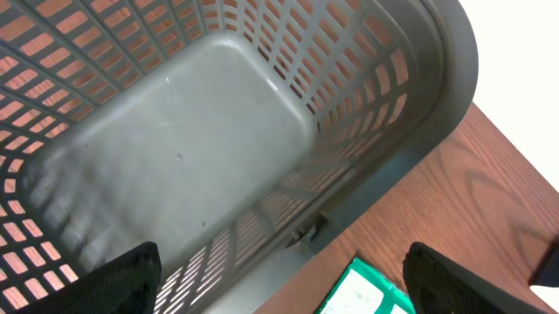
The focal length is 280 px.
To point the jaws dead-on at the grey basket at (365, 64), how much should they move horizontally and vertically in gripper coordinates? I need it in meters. 0.087 m to the right, then 0.030 m up
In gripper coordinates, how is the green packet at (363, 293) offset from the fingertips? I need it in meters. 0.119 m to the right, then 0.284 m down, then 0.209 m forward
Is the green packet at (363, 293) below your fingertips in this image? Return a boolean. true
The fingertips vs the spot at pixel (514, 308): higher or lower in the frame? higher
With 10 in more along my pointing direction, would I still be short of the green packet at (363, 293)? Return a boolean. false
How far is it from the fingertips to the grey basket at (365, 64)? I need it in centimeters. 25.3 cm
